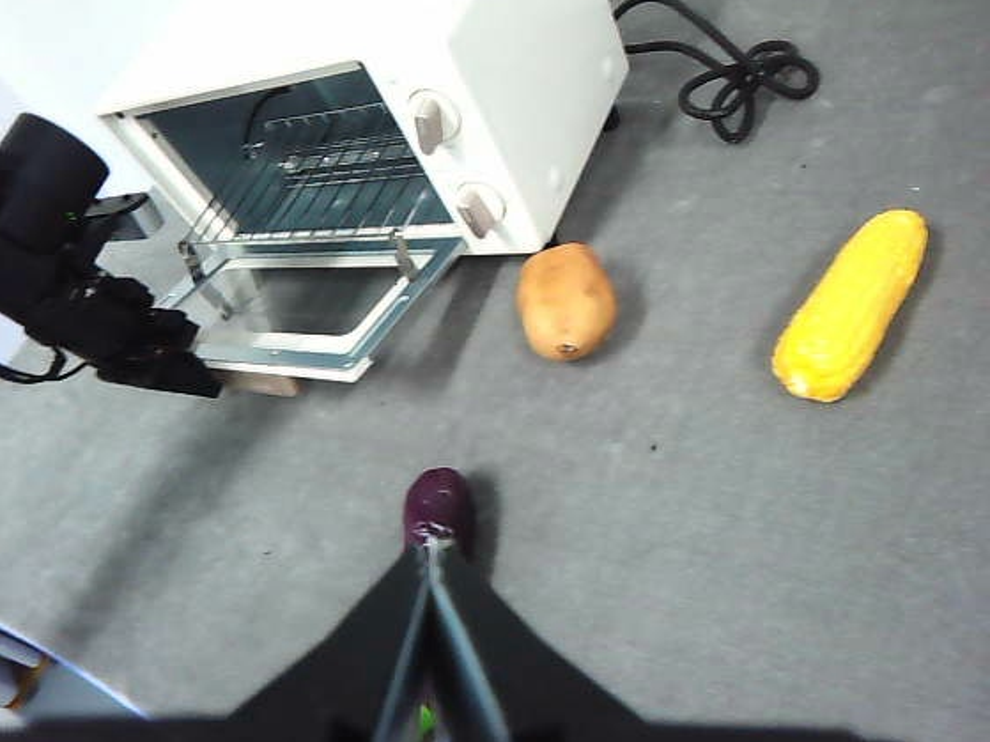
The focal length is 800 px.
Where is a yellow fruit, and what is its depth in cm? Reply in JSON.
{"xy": [831, 340], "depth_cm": 42.1}
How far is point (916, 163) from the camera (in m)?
0.509
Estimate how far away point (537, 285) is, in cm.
52.0
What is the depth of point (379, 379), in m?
0.621
